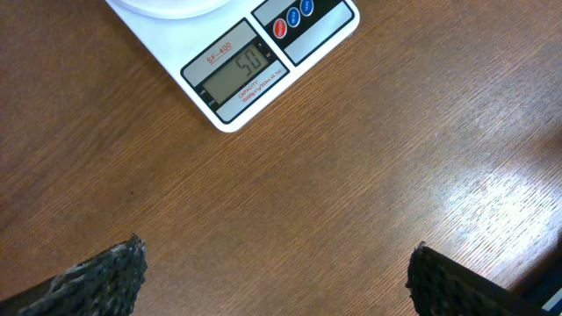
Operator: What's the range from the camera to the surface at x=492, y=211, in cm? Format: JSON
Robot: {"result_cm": 24.5}
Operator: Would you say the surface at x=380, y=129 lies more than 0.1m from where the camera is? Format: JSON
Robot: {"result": true}
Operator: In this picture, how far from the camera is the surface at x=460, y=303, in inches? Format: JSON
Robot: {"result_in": 2.9}
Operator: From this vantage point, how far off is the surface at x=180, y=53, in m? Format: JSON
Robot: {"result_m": 0.221}
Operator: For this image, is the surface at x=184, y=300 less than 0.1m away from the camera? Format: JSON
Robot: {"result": false}
